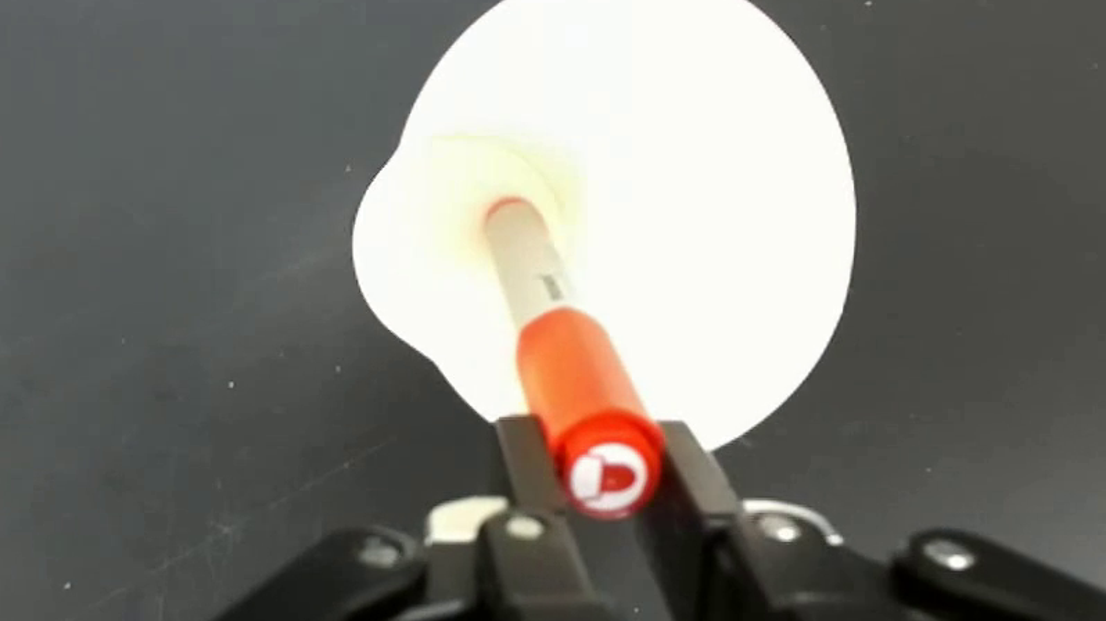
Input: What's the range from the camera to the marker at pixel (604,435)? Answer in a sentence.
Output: The marker at pixel (604,435) has a depth from the camera of 15.0cm.
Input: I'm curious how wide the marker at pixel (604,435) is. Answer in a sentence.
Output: The span of the marker at pixel (604,435) from edge to edge is 1.6cm.
